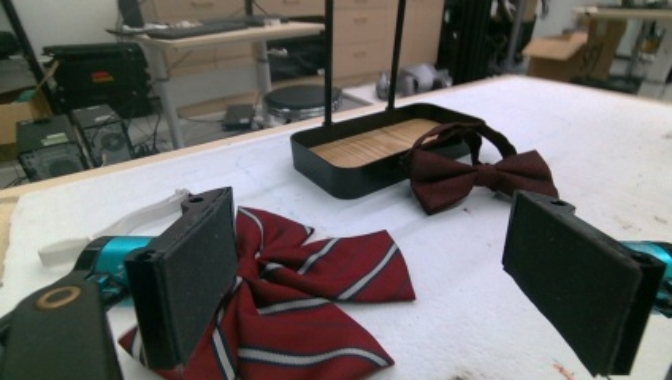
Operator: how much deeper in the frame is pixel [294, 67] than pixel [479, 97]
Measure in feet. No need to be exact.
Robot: About 7ft
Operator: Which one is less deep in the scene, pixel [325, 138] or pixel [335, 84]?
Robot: Pixel [325, 138]
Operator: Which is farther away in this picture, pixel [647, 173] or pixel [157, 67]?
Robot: Pixel [157, 67]
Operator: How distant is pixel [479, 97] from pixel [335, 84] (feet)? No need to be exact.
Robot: About 8ft
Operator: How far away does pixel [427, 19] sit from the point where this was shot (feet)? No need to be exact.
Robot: About 11ft
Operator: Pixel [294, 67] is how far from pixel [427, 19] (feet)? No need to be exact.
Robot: About 5ft
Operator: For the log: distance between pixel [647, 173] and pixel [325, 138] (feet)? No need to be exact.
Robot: About 1ft
